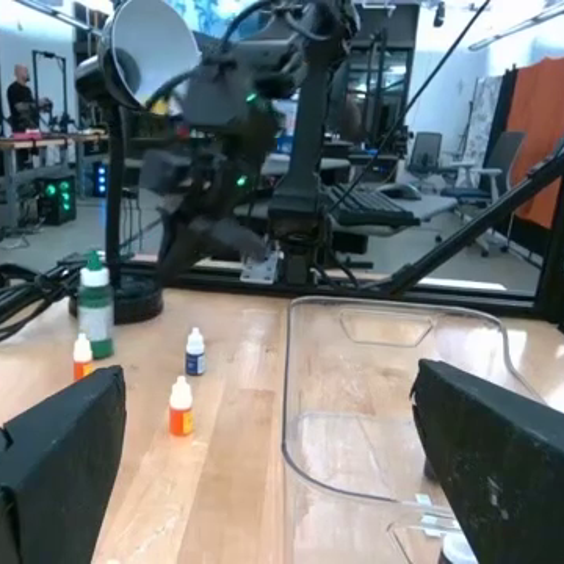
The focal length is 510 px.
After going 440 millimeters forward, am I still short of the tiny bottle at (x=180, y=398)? nope
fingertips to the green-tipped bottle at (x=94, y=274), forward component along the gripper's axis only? approx. 397 millimeters
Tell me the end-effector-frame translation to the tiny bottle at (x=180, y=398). left by 43 millimeters, down by 180 millimeters and forward by 276 millimeters
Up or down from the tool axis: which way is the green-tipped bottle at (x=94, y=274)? down
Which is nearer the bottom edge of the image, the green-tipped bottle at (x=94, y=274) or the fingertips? the fingertips
